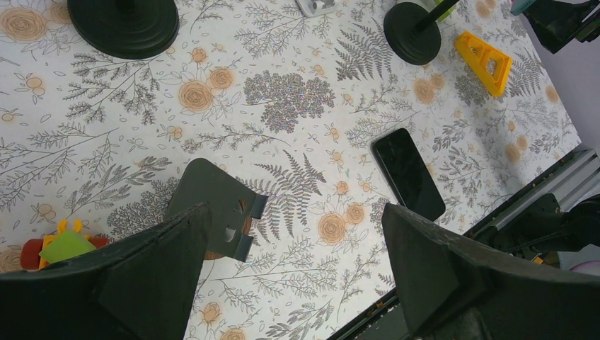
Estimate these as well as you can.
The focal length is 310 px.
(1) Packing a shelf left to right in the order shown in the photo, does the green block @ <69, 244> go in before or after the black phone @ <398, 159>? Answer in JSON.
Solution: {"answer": "before"}
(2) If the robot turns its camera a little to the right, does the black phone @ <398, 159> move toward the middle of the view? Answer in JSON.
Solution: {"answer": "yes"}
